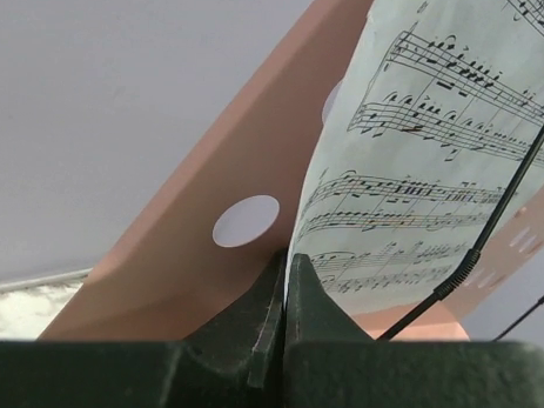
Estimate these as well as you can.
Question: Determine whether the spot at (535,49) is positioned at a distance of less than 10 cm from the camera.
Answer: no

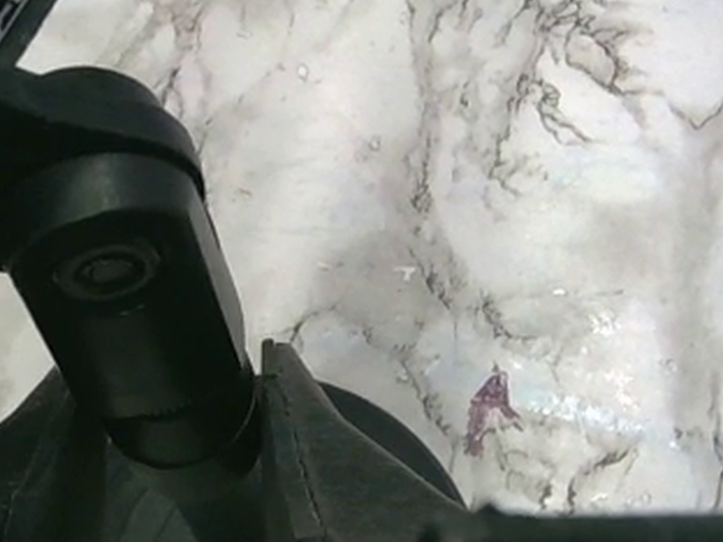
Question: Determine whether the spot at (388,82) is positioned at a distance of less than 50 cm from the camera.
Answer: yes

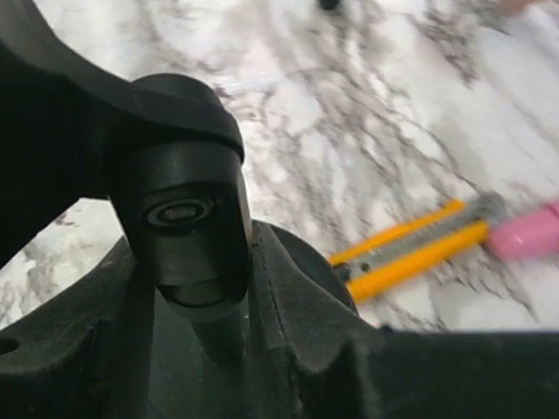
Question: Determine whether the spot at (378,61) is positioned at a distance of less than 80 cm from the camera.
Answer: yes

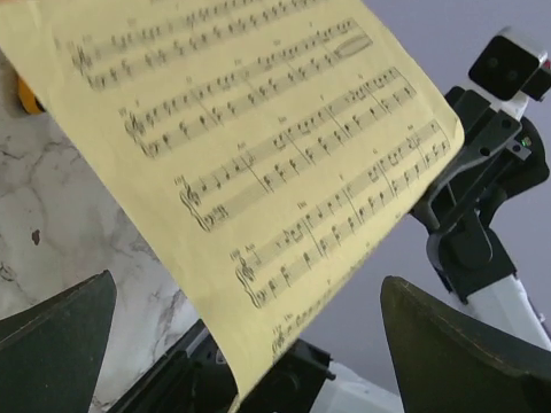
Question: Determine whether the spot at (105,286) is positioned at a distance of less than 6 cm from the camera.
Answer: no

